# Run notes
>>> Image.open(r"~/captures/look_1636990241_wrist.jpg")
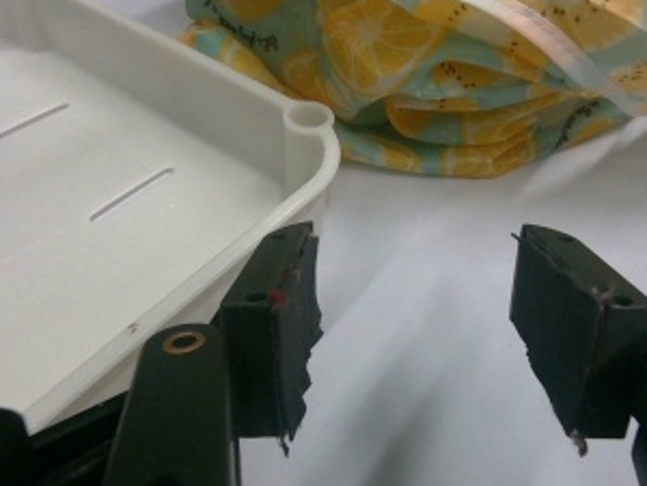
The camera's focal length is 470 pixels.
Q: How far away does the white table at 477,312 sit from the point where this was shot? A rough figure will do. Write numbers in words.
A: One hundred fifty-two millimetres
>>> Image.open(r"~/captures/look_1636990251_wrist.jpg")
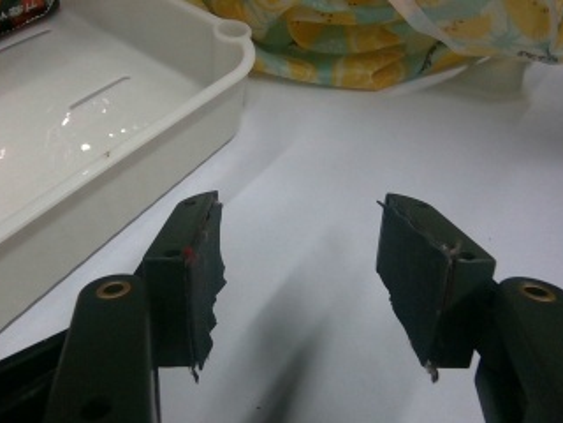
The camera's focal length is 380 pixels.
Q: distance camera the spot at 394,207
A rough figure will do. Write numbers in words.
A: Ninety-five millimetres
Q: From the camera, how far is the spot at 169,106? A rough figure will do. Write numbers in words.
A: One hundred eighty-five millimetres
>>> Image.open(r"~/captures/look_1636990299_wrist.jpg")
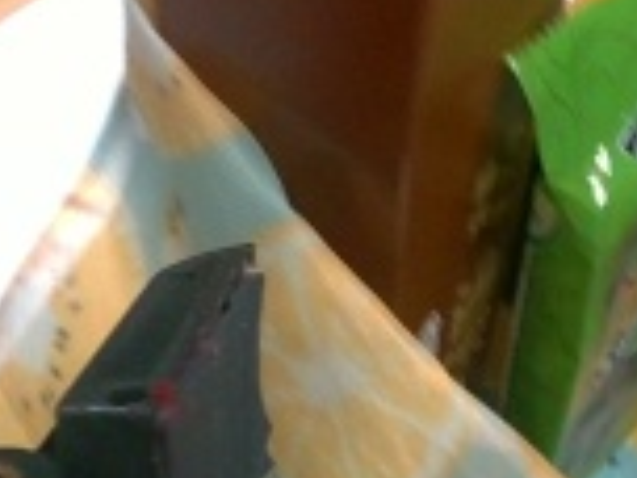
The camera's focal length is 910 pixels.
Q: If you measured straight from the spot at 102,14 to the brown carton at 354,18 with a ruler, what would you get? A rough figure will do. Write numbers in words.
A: Three hundred sixteen millimetres
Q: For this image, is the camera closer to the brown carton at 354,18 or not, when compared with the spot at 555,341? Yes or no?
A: Yes
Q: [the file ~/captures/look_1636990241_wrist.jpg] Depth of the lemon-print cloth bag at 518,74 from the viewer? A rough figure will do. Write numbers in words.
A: One hundred forty-one millimetres
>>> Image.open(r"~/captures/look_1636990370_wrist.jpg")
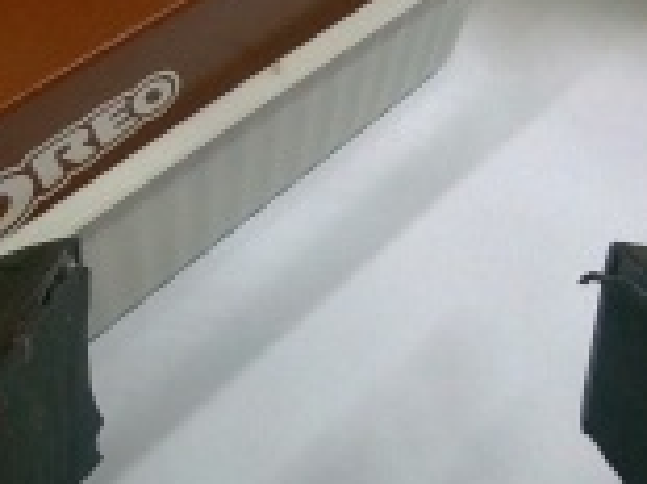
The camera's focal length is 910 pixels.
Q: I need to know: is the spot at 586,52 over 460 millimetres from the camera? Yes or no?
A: No
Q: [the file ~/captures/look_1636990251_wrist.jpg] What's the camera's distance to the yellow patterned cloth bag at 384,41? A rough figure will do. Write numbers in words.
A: One hundred ninety-six millimetres
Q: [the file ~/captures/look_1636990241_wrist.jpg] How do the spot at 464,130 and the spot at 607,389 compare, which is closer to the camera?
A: The spot at 607,389
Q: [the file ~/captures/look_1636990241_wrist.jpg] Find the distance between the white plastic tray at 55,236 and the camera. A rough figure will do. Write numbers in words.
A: One hundred sixty-eight millimetres
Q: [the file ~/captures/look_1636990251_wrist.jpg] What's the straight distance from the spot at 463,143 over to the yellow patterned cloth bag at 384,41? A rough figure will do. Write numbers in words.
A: Sixty-five millimetres
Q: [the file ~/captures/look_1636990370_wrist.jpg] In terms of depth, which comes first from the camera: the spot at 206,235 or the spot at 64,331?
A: The spot at 64,331
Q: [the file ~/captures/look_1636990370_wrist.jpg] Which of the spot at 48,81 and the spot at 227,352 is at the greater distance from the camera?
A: The spot at 227,352
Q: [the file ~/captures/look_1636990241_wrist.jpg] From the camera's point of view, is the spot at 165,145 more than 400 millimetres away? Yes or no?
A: No
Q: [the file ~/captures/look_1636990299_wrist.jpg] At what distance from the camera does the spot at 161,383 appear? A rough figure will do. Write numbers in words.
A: Seventy-three millimetres
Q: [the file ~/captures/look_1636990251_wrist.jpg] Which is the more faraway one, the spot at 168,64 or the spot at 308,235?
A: The spot at 168,64
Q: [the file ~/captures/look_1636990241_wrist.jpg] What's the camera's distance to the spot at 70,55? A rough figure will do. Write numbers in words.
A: Two hundred twenty-six millimetres
